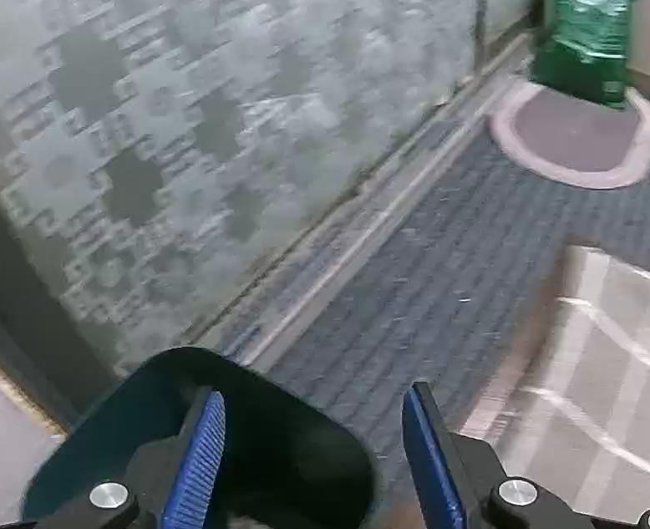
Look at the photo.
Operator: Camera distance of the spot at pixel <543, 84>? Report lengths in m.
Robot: 1.192 metres
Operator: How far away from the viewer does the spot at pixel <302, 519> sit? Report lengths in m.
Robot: 0.544 metres
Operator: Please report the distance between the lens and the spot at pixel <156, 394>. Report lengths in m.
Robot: 0.415 metres
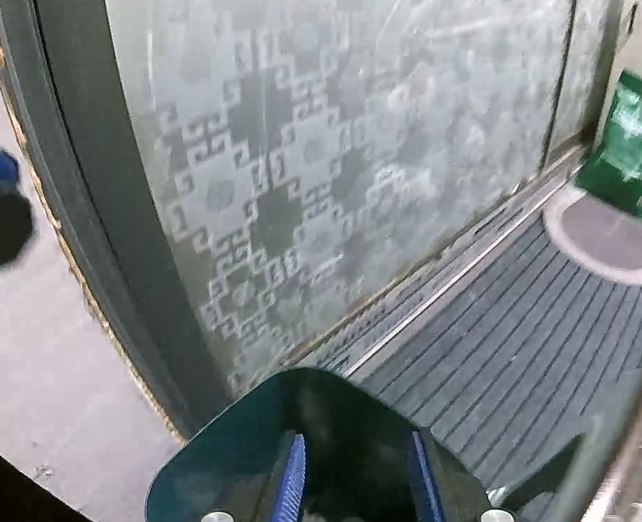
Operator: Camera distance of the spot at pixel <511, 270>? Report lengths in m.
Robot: 0.897 metres
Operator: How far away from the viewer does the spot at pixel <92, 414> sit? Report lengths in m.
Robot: 0.310 metres
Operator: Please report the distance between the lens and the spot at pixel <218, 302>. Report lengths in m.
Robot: 0.431 metres
